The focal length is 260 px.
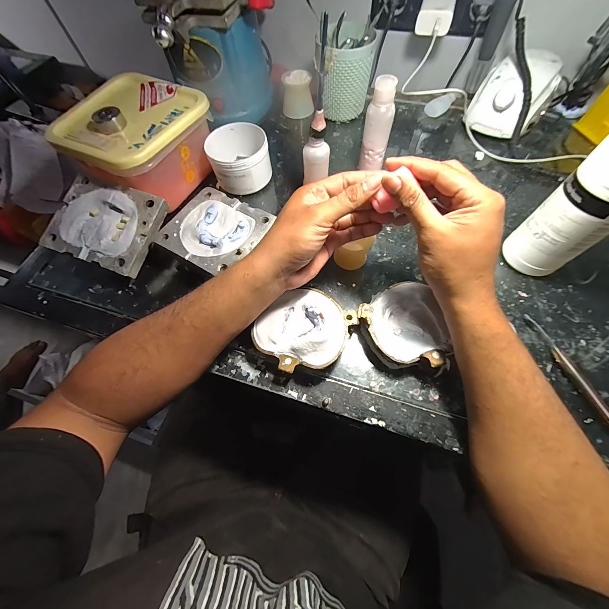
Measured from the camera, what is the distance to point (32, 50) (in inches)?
28.59

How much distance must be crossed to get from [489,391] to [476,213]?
0.15m

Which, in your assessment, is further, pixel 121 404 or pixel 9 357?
pixel 9 357

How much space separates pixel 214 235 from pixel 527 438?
0.38 meters

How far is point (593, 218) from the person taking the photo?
0.843 ft

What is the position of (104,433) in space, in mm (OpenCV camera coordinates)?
(-188, 121, 249)

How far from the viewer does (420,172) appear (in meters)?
0.22

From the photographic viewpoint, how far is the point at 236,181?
398 millimetres

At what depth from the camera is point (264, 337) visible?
29.1 centimetres

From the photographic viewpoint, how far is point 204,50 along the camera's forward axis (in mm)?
391

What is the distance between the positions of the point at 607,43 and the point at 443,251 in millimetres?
503

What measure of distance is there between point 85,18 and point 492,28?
0.93m

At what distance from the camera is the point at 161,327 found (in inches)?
9.87

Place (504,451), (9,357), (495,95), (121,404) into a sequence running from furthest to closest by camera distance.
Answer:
(9,357) > (495,95) > (121,404) > (504,451)

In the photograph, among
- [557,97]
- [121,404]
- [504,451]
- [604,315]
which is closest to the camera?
[504,451]

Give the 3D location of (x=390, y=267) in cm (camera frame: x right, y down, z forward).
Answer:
(11.8, -5.1, 36.0)

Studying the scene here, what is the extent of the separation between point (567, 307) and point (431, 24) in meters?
0.47

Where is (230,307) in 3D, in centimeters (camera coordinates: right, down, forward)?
(-7.0, 0.2, 25.3)

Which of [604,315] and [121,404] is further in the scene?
[604,315]

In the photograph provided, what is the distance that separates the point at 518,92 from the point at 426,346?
448mm

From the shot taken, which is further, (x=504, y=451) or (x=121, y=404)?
(x=121, y=404)

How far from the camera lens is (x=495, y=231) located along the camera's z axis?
0.689 feet

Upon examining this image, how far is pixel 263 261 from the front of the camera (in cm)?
24.5
